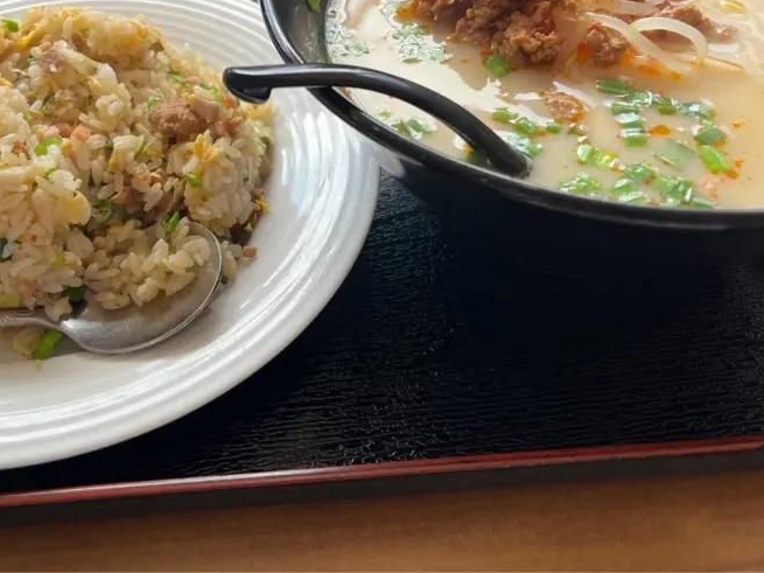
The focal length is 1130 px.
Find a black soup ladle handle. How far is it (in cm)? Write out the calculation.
Position in the image: (383, 85)
Edges: (226, 69), (527, 158)
Apparent span = √((527 − 226)² + (158 − 69)²) = 314 px
Physical span ≈ 10.2 cm
Depth = focal length × physical span ÷ apparent span = 1130 × 10.2 ÷ 314 = 36.7 cm
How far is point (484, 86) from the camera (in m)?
0.46
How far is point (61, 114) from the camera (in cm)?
46.7
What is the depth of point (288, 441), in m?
0.39
